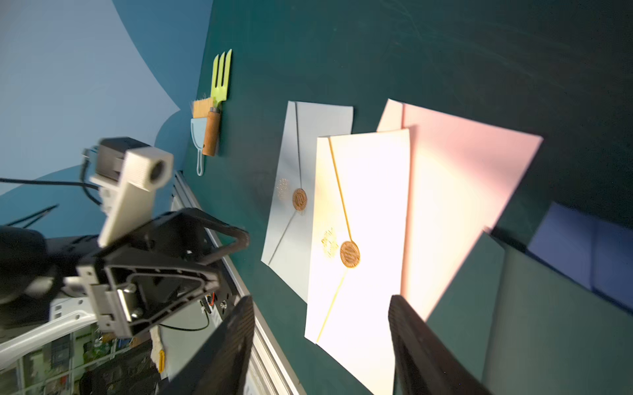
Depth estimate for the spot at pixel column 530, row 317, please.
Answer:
0.137 m
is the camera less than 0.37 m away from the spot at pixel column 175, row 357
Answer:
No
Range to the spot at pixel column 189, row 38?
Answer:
0.506 m
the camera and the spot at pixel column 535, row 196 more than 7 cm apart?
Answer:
Yes
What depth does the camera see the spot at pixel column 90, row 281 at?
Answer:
0.167 m
